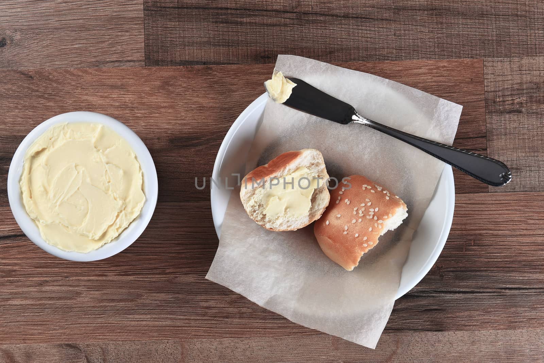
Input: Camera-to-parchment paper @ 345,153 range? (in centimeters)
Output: About 32.2 centimetres.
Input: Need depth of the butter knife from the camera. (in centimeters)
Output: The depth is 30.1 centimetres.
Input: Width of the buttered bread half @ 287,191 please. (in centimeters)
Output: 4.9 centimetres or so.
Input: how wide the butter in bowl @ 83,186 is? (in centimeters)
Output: Probably around 9.7 centimetres.
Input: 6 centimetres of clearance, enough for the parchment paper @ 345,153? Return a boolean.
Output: False
